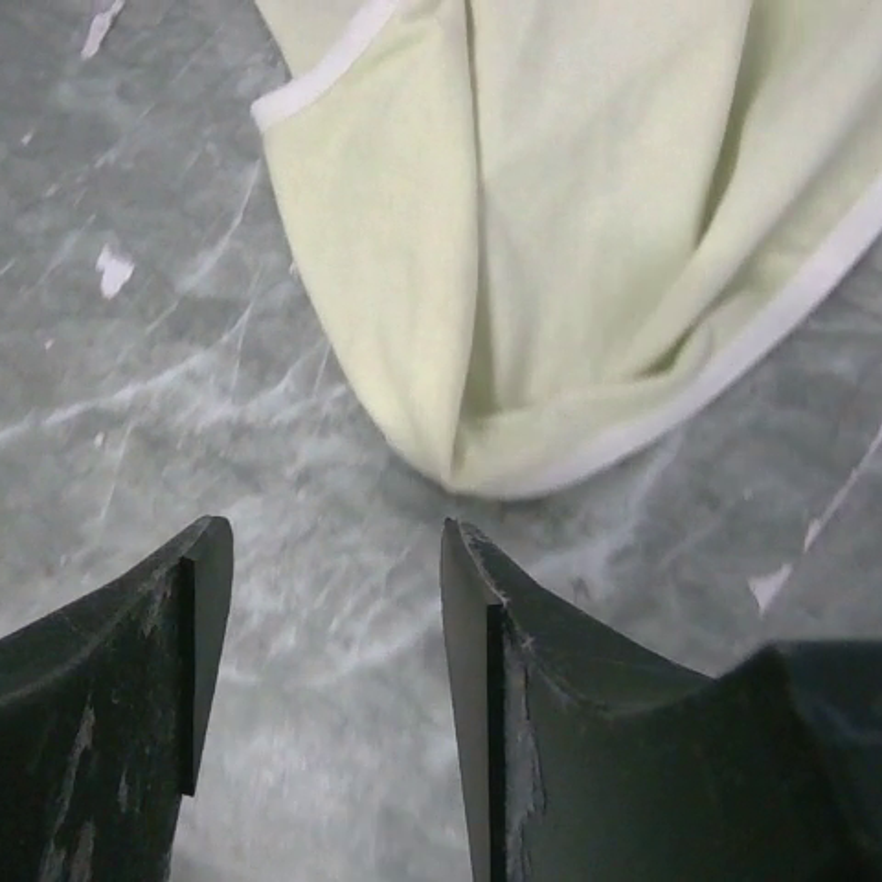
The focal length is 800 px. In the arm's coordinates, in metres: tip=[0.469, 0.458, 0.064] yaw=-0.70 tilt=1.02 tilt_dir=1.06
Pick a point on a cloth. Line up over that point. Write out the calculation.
Cloth: at (594, 179)
Where the gripper would land: (398, 537)
Offset right in the picture ~ 0.048 m
Offset up in the picture ~ 0.080 m
Picture right, in the arm's axes = (cos(yaw), sin(yaw)) = (cos(-0.70), sin(-0.70)) = (0.765, -0.644)
Picture up, in the arm's axes = (-sin(yaw), cos(yaw)) = (0.644, 0.765)
Move = offset right * picture right + offset up * picture up = 0.048 * (0.765, -0.644) + 0.080 * (0.644, 0.765) = (0.088, 0.030) m
Goal = tip + move = (0.469, 0.458) + (0.088, 0.030) = (0.557, 0.488) m
Distance to move = sqrt(0.088**2 + 0.030**2) = 0.093 m
Lined up already (within 0.02 m)? 0.093 >= 0.02, so no
